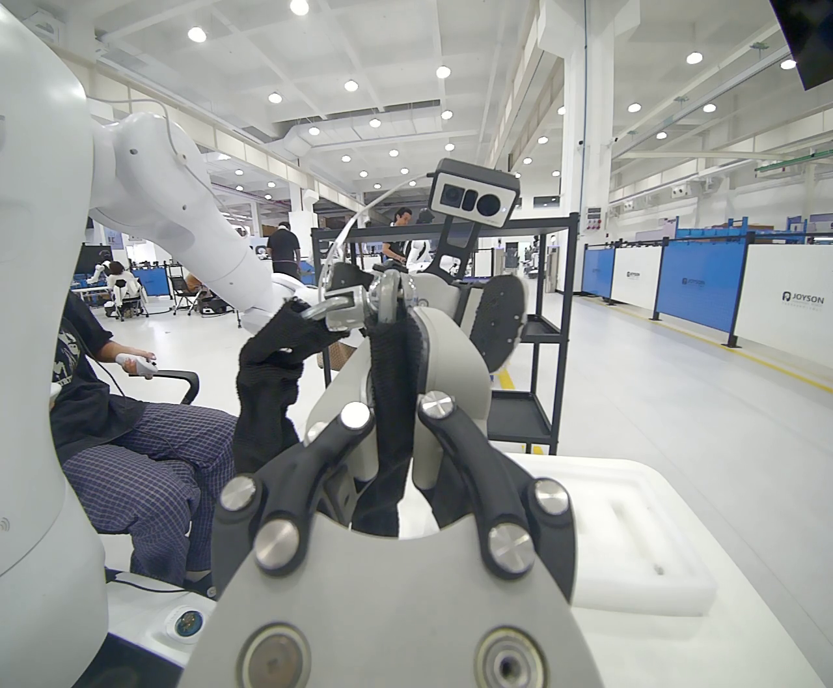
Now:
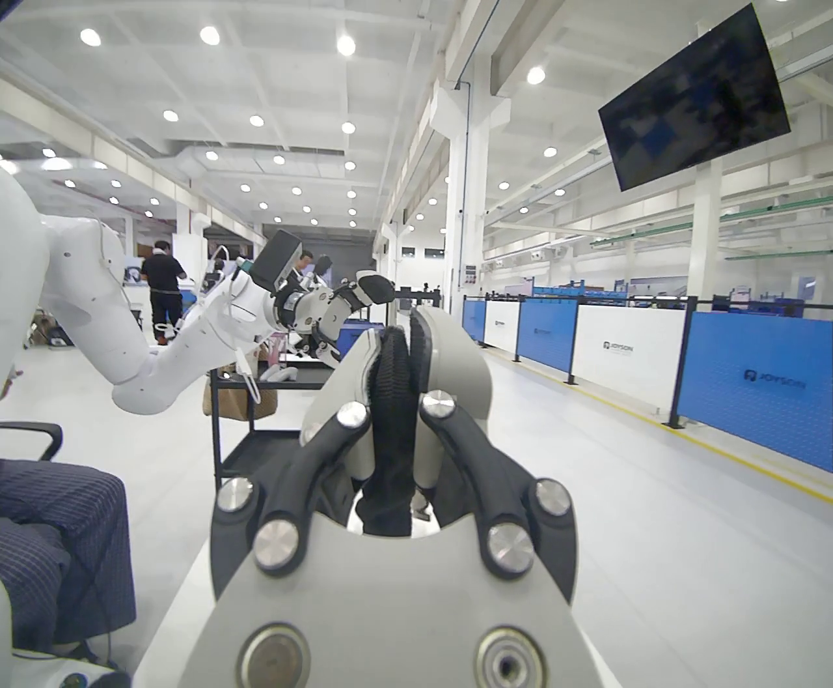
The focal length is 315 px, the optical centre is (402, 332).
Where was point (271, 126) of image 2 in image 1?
[365, 89]
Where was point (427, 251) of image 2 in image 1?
[536, 200]
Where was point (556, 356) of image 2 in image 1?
[712, 312]
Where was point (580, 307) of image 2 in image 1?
[750, 248]
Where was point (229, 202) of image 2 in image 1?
[333, 175]
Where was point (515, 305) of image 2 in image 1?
[656, 250]
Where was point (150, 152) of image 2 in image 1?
[262, 137]
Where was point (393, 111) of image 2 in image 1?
[491, 40]
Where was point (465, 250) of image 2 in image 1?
[587, 190]
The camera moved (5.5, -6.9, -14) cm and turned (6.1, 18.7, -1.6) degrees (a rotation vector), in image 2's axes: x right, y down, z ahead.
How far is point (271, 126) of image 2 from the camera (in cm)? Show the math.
Same point in image 1: (365, 89)
Lens distortion: too large to triangulate
Depth by eye ≈ 518.5 cm
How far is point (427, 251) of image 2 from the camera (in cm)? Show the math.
Same point in image 1: (536, 200)
Lens distortion: small
Corrected for the turn = (536, 200) rotated by (-6.1, -18.7, 1.6) degrees = (426, 248)
Shift in y = 248 - 251 = -3 px, too small to triangulate
Depth by eye ≈ 659.7 cm
